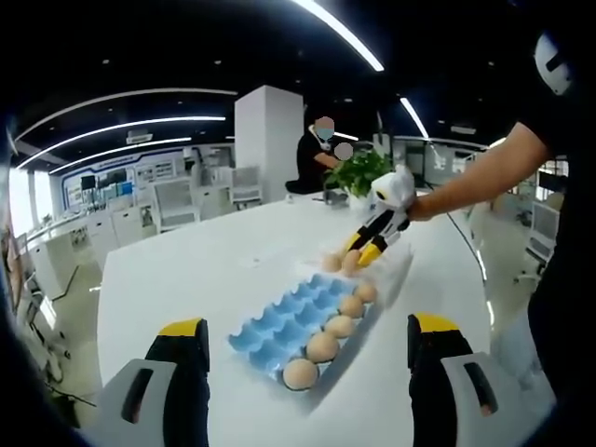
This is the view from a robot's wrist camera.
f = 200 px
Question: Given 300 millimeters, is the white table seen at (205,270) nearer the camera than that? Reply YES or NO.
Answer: NO.

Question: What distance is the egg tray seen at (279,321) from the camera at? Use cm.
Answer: About 28.2 centimeters.

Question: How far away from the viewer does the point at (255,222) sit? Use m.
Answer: About 0.872 meters.

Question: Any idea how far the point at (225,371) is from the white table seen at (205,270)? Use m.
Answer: About 0.323 meters.

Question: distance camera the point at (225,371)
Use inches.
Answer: About 8.2 inches.

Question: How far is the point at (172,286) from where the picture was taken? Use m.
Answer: About 0.394 meters.

